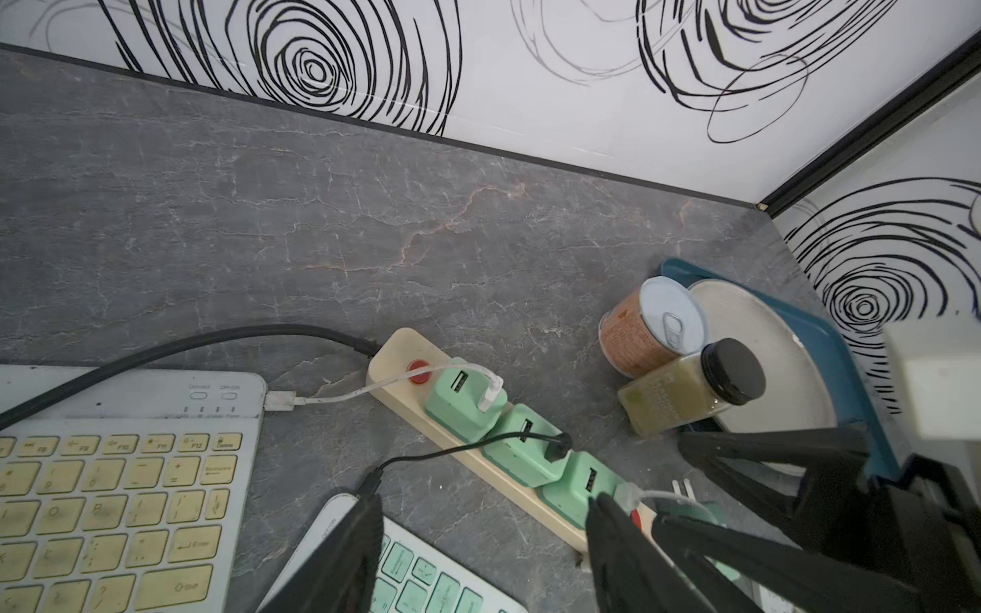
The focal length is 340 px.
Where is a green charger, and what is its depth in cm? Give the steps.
Pixel: (454, 397)
Edge pixels: (436, 380), (494, 424)
Size in pixels = sqrt((494 - 436)**2 + (424 - 380)**2) = 73 px
Actual size ~ 3.9 cm
Depth = focal length * actual size / size in pixels = 340 * 3.9 / 73 = 18.2 cm
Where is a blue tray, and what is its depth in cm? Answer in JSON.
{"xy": [825, 346], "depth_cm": 46.8}
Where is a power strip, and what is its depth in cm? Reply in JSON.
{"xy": [403, 397], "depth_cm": 22.8}
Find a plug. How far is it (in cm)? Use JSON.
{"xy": [519, 456], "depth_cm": 18.7}
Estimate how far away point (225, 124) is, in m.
0.312
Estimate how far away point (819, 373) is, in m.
0.438
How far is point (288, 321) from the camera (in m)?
0.255
